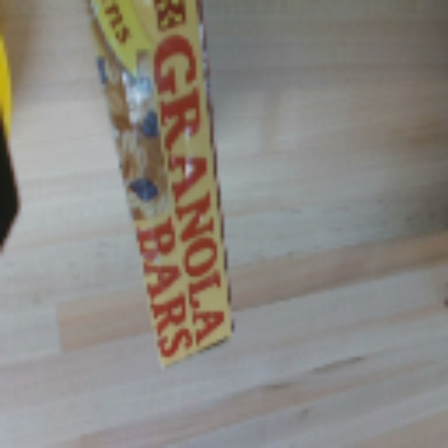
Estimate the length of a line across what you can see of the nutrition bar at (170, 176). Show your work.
Actual size ≈ 3.3 cm
Edges: (124, 182), (214, 171)
Size in the image = sqrt((214 - 124)^2 + (182 - 171)^2) = 91 px
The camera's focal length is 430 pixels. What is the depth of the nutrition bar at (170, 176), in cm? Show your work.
Distance from the camera = focal length * actual size / size in the image = 430 * 3.3 / 91 = 15.6 cm
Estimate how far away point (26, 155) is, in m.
0.265
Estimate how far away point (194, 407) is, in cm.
40.2
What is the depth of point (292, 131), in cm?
31.3
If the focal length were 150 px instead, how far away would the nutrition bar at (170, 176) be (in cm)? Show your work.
Distance from the camera = focal length * actual size / size in the image = 150 * 3.3 / 91 = 5.4 cm
